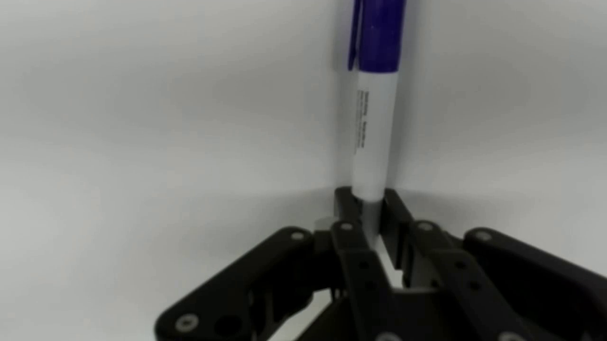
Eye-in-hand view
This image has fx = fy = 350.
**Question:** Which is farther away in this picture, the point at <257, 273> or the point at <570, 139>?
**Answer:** The point at <570, 139> is the more distant one.

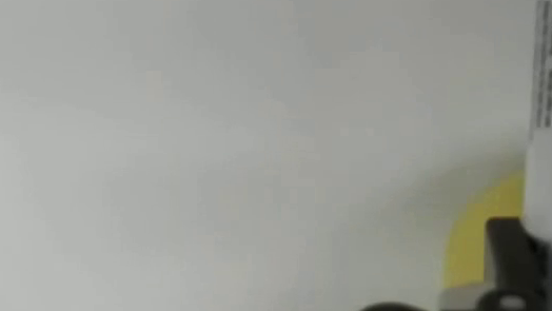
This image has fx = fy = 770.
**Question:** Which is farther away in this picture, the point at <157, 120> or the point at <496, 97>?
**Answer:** The point at <157, 120> is the more distant one.

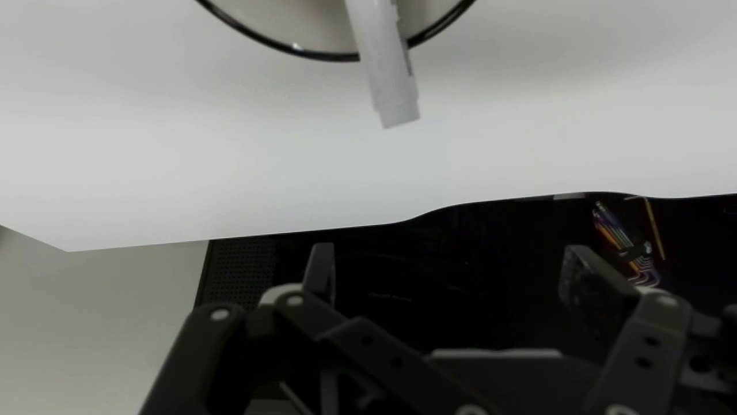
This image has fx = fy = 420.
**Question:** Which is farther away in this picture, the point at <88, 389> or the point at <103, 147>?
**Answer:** The point at <88, 389> is the more distant one.

